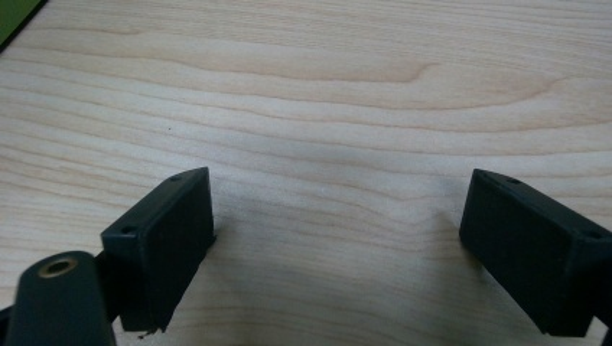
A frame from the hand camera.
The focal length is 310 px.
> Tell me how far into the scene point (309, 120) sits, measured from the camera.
approx. 122 mm
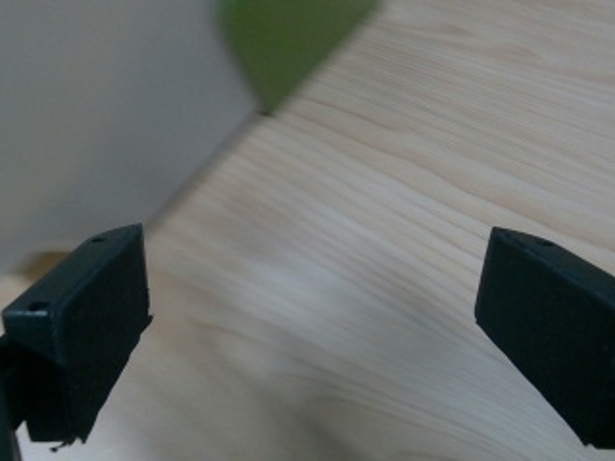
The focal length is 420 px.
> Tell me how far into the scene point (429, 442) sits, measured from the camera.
approx. 133 mm
